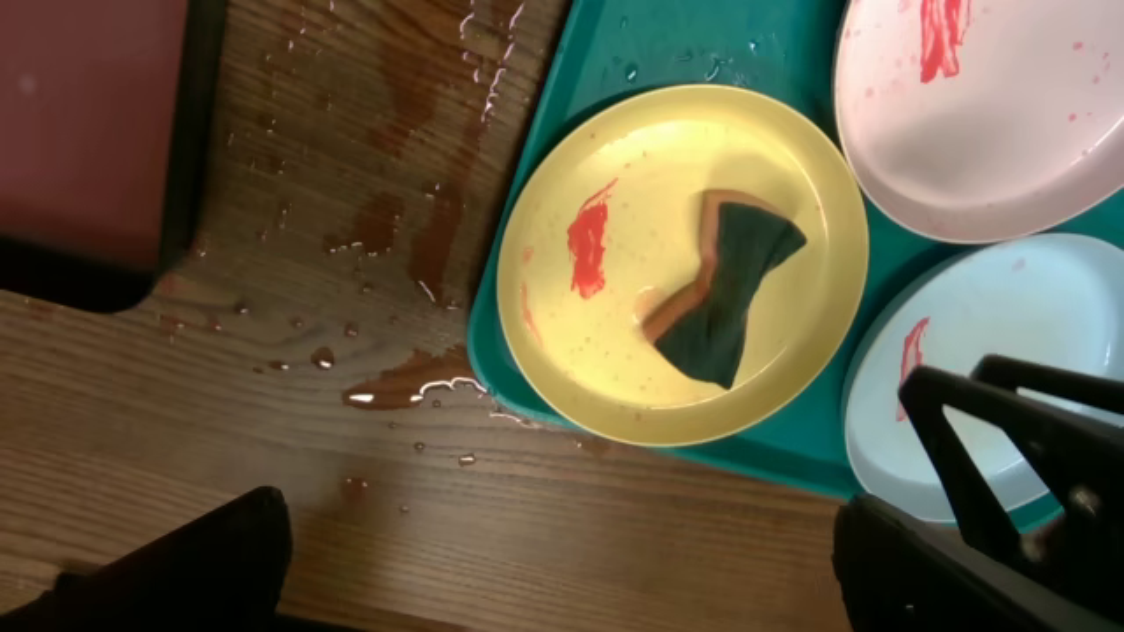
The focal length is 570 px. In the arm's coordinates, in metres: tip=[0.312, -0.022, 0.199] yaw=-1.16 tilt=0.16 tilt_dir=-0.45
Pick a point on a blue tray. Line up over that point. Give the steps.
Blue tray: at (756, 44)
Spot straight below the gripper: (514, 248)
Gap right in the picture: about 0.114 m
Gap up in the picture: about 0.093 m
Picture right, in the arm's axes = (cos(yaw), sin(yaw)) = (cos(-1.16), sin(-1.16)) = (0.399, -0.917)
Picture up, in the arm's axes = (-sin(yaw), cos(yaw)) = (0.917, 0.399)
Move = gap right * picture right + gap up * picture up = 0.114 * (0.399, -0.917) + 0.093 * (0.917, 0.399) = (0.131, -0.067) m
New position = tip + move = (0.312, -0.022) + (0.131, -0.067) = (0.443, -0.089) m
Distance to move = sqrt(0.131^2 + (-0.067)^2) = 0.147 m
Lined up already (within 0.02 m)? 0.147 >= 0.02, so no
